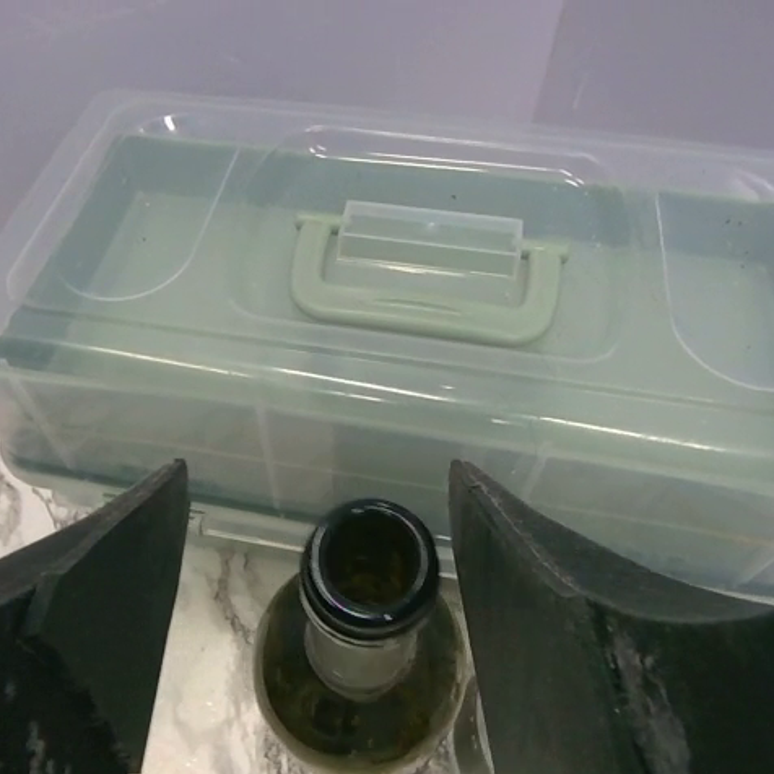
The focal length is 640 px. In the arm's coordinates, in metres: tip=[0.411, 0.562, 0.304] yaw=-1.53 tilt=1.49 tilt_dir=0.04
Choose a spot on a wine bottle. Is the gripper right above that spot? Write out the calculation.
Wine bottle: pixel (368, 569)
Where the gripper would land: (324, 582)
Error right in the image ~ 0.011 m
Error up in the image ~ -0.023 m (measured parallel to the ground, though from here the point appears above the landing spot)
Image right, in the arm's axes = (cos(yaw), sin(yaw)) = (cos(-1.53), sin(-1.53)) = (0.041, -0.999)
Image up, in the arm's axes = (-sin(yaw), cos(yaw)) = (0.999, 0.041)
Move = error right * image right + error up * image up = 0.011 * (0.041, -0.999) + (-0.023) * (0.999, 0.041) = (-0.023, -0.012) m
New position = tip + move = (0.411, 0.562) + (-0.023, -0.012) = (0.388, 0.550) m
Length of the move = sqrt((-0.023)**2 + (-0.012)**2) = 0.026 m
Lined up (within 0.02 m)? 0.026 >= 0.02, so no
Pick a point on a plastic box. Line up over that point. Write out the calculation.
Plastic box: pixel (420, 373)
Where the gripper would land: (324, 582)
Error right in the image ~ 0.036 m
Error up in the image ~ 0.080 m
Image right, in the arm's axes = (cos(yaw), sin(yaw)) = (cos(-1.53), sin(-1.53)) = (0.041, -0.999)
Image up, in the arm's axes = (-sin(yaw), cos(yaw)) = (0.999, 0.041)
Move = error right * image right + error up * image up = 0.036 * (0.041, -0.999) + 0.080 * (0.999, 0.041) = (0.081, -0.033) m
New position = tip + move = (0.411, 0.562) + (0.081, -0.033) = (0.492, 0.529) m
Length of the move = sqrt(0.081**2 + (-0.033)**2) = 0.087 m
Lined up to begin with (within 0.02 m)? 0.087 >= 0.02, so no
